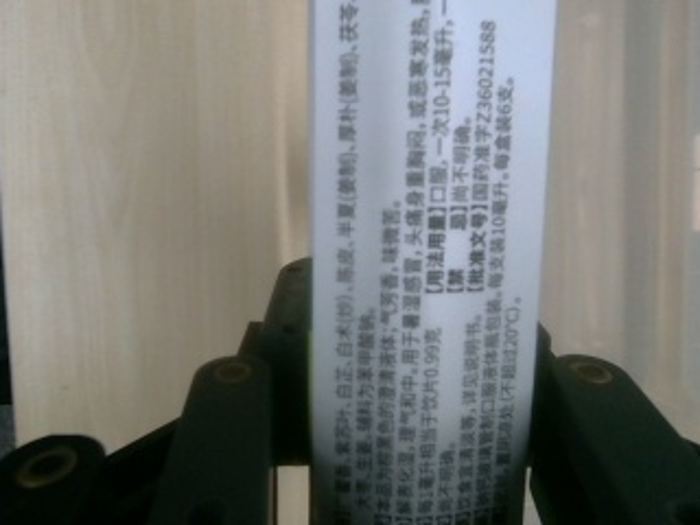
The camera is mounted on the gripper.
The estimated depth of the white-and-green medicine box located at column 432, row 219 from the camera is 62 millimetres.
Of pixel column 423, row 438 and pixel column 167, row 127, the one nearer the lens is pixel column 423, row 438.
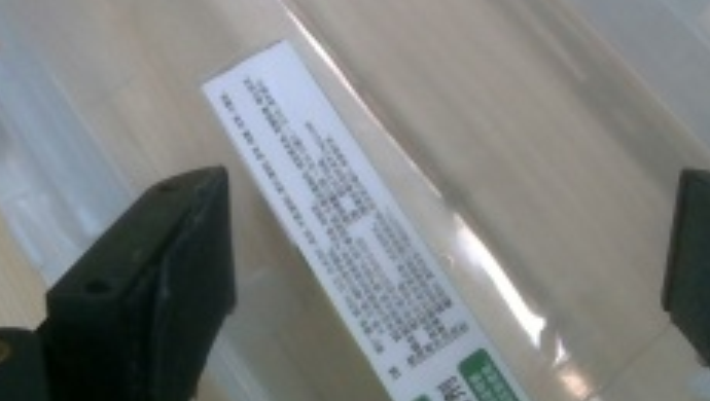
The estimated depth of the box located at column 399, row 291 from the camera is 164 millimetres.
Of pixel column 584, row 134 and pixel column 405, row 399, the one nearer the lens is pixel column 405, row 399.
